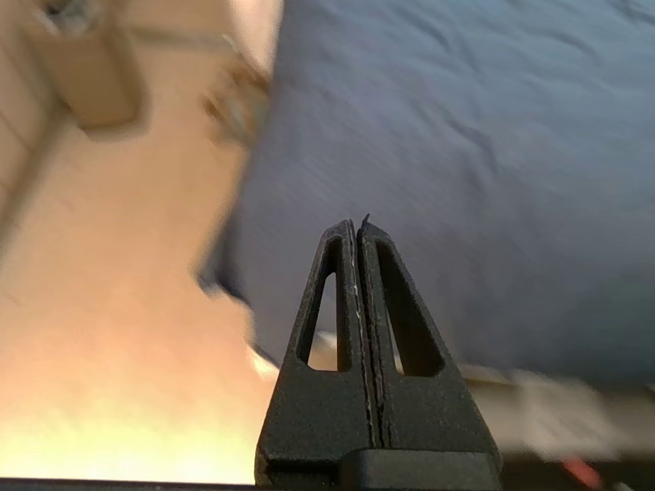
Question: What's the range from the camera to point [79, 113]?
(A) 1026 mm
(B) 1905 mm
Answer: (A)

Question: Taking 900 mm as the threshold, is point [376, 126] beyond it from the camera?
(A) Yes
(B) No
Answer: (B)

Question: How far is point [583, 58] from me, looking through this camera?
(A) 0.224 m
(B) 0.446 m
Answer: (B)

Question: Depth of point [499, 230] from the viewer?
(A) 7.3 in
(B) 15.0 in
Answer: (B)

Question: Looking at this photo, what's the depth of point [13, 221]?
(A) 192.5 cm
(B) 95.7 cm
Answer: (B)

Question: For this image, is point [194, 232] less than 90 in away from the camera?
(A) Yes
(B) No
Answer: (A)

